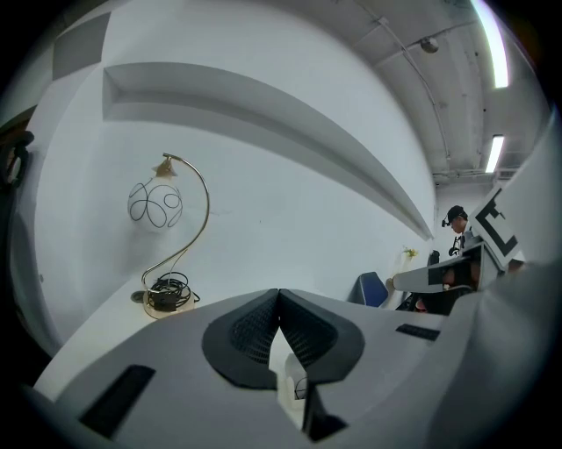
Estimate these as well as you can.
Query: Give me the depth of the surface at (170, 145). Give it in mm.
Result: From where the picture was taken, the surface at (170, 145) is about 335mm away.
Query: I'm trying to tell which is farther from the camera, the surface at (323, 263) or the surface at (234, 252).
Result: Between the surface at (323, 263) and the surface at (234, 252), the object deeper in the scene is the surface at (323, 263).
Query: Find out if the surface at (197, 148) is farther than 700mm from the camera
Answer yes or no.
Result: No.
